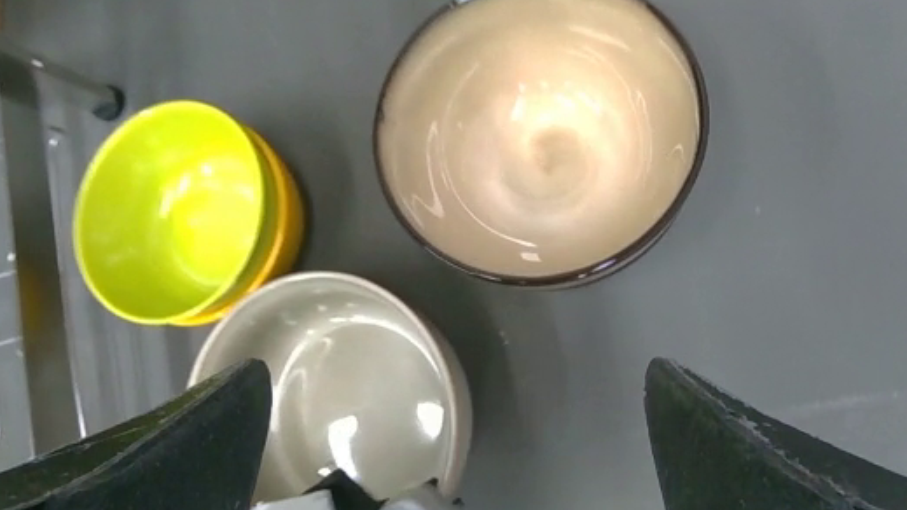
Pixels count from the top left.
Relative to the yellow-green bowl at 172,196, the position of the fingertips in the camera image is lower.
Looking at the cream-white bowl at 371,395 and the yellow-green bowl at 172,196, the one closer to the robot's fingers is the cream-white bowl.
